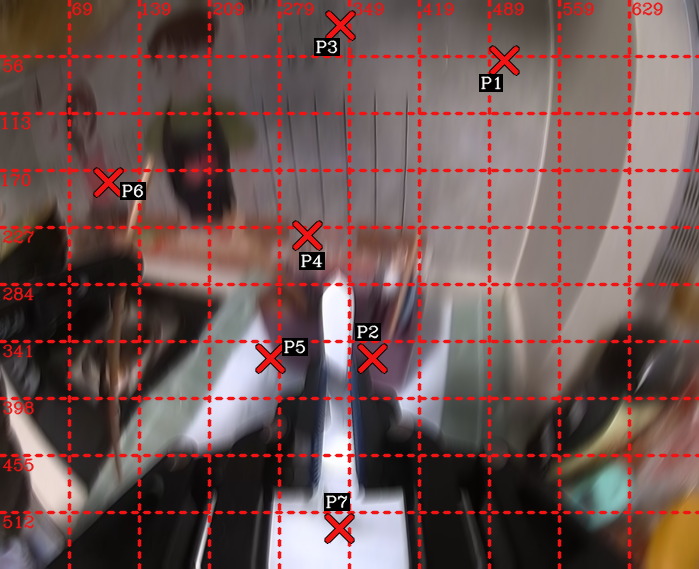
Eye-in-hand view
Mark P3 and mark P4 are 33.0 cm apart.
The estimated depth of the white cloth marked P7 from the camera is 23.7 cm.
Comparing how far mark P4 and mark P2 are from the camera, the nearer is mark P2.
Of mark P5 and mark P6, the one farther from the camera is mark P6.
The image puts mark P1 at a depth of 26.0 cm.
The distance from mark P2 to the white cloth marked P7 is 18.9 cm.
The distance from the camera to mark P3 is 28.3 cm.
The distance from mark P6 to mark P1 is 81.4 cm.
